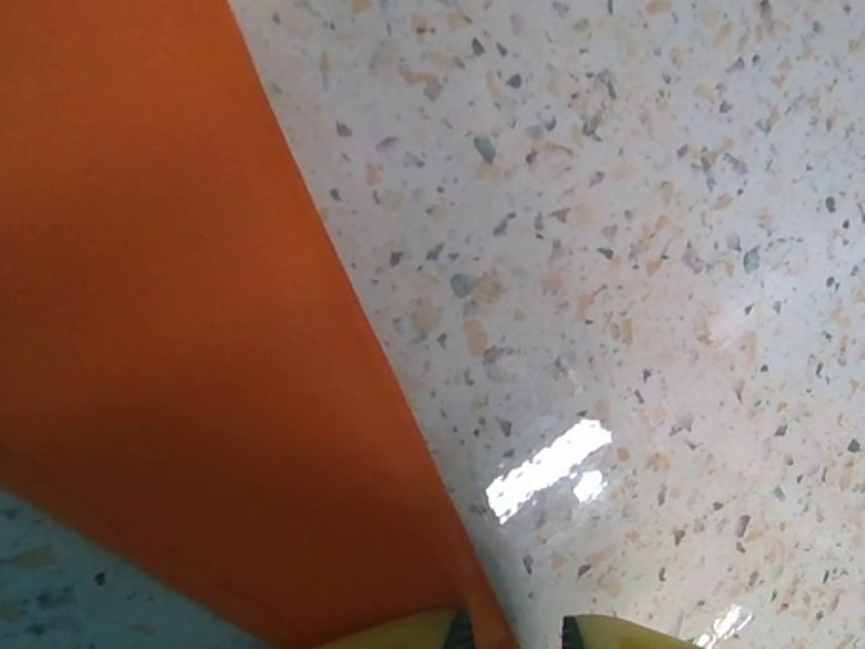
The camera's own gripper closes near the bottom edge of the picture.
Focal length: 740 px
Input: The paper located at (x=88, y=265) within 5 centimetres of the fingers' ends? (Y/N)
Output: N
